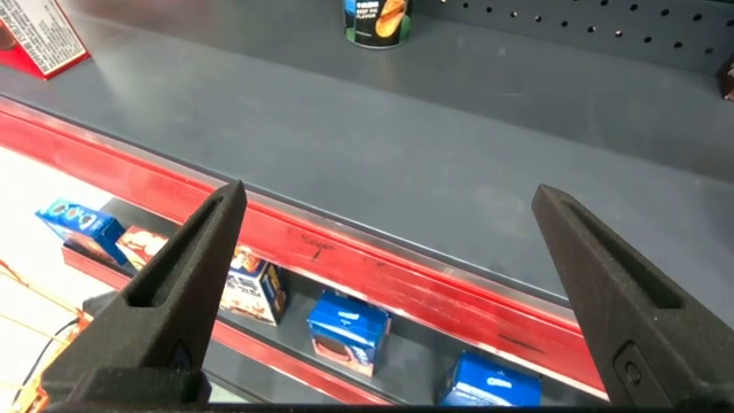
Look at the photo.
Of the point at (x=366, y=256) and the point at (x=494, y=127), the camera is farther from the point at (x=494, y=127).
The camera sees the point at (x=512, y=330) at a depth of 8.8 inches.
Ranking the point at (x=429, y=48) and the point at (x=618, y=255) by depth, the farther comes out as the point at (x=429, y=48).
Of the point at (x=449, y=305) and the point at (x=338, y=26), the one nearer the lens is the point at (x=449, y=305).
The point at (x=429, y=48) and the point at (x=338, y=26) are 3.8 inches apart.
